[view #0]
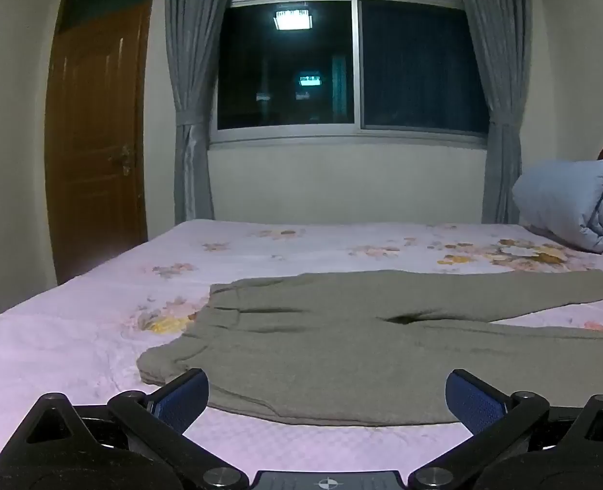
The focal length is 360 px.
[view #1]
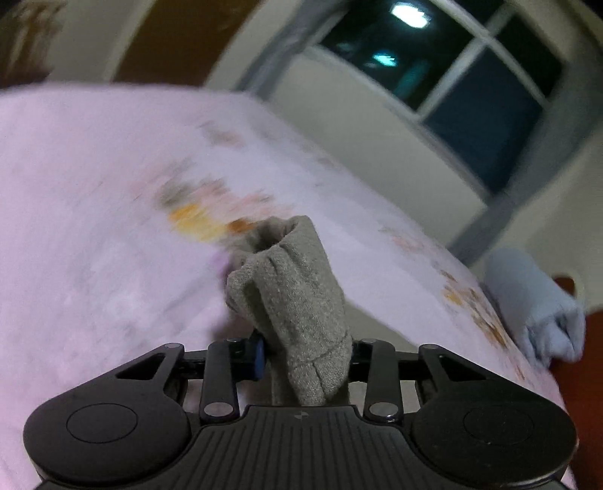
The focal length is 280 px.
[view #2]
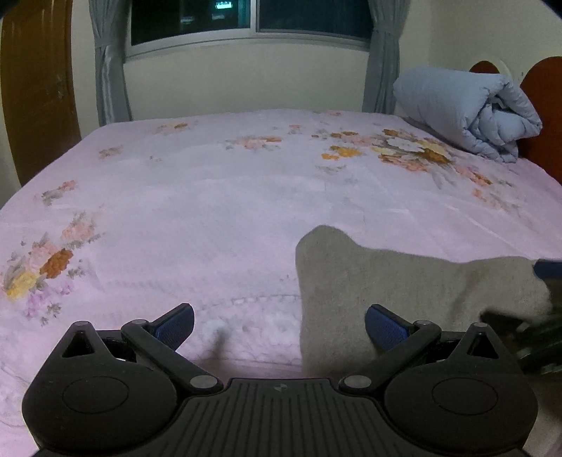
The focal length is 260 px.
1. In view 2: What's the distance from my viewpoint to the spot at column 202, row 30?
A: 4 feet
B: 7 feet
A
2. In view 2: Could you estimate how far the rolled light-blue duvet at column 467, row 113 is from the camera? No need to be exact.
2 feet.
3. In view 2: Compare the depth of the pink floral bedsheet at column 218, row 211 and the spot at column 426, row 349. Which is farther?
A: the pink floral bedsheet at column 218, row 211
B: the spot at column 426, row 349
A
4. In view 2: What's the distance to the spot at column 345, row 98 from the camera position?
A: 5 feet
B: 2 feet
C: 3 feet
A
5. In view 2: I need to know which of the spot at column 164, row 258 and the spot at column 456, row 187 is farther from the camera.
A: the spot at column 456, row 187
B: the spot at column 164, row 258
A
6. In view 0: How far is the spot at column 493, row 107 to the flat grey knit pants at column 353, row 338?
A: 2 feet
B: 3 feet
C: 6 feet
C
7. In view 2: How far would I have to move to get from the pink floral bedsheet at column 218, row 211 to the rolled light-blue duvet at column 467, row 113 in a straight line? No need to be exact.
3 feet.
